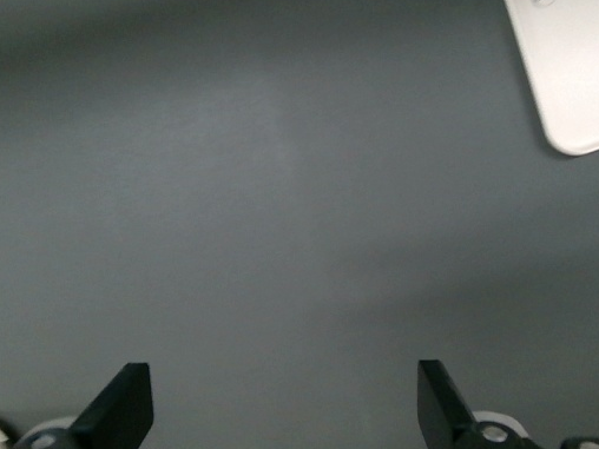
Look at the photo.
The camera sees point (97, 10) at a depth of 490 mm.
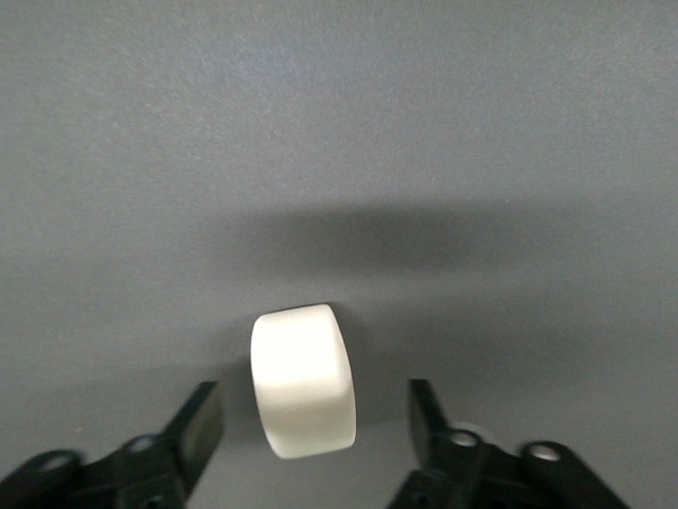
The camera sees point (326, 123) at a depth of 163 mm.
